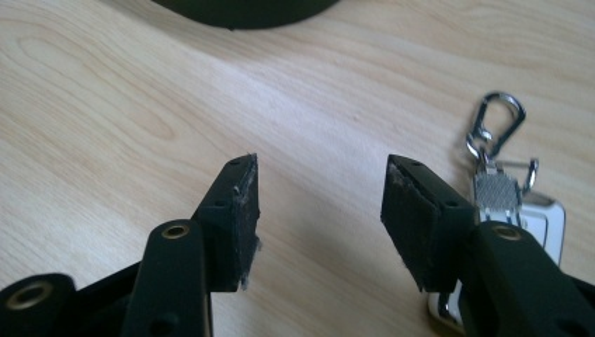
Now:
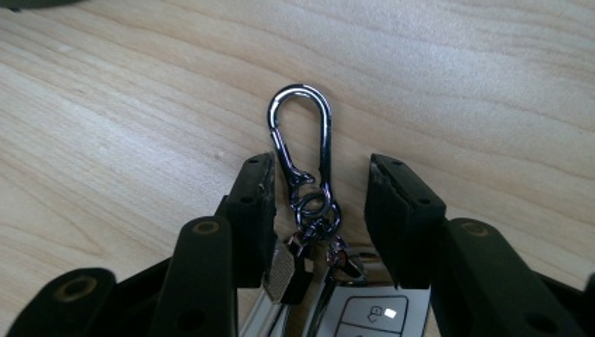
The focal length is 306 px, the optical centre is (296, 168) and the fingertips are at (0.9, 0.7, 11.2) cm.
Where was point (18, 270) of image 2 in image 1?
[169, 195]
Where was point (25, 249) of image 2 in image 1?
[187, 181]
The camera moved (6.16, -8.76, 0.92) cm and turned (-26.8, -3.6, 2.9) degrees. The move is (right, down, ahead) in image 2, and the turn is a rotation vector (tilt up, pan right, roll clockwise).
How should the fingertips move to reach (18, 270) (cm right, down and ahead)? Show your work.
Same point in image 1: (169, 195)
Lens distortion: small
Corrected for the turn = (169, 195) rotated by (26.8, 3.6, -2.9) degrees = (182, 54)
Shift in y = 54 - 270 = -216 px
Pixels from centre = 54 - 168 = -114 px
Depth = (focal length · move down - pixels from centre · move ahead) / shift = (306 · (-8.76) - (-114) · 0.92) / (-216) = (-2680.56 - (-104.88)) / (-216) = -2575.68 / (-216) = 11.9 cm
Right of the camera = (x - centre x) · depth / focal length = (18 - 296) · 11.9 / 306 = -10.8 cm
Down from the camera = (y - centre y) · depth / focal length = (270 - 168) · 11.9 / 306 = 4.0 cm
From the fingertips = (right, down, depth) - fingertips = (-10.8, 4.0, 11.9) - (0.9, 0.7, 11.2) = (-11.7, 3.3, 0.7) cm
Between the fingers? no
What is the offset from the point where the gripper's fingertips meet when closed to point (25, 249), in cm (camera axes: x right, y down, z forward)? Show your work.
Same point in image 1: (187, 181)
Lens distortion: small
Corrected for the turn = (187, 181) rotated by (26.8, 3.6, -2.9) degrees = (197, 37)
Shift in y = 37 - 249 = -212 px
Pixels from centre = 37 - 168 = -131 px
Depth = (focal length · move down - pixels from centre · move ahead) / shift = (306 · (-8.76) - (-131) · 0.92) / (-212) = (-2680.56 - (-120.52)) / (-212) = -2560.04 / (-212) = 12.1 cm
Right of the camera = (x - centre x) · depth / focal length = (25 - 296) · 12.1 / 306 = -10.7 cm
Down from the camera = (y - centre y) · depth / focal length = (249 - 168) · 12.1 / 306 = 3.2 cm
From the fingertips = (right, down, depth) - fingertips = (-10.7, 3.2, 12.1) - (0.9, 0.7, 11.2) = (-11.6, 2.5, 0.9) cm
Between the fingers? no
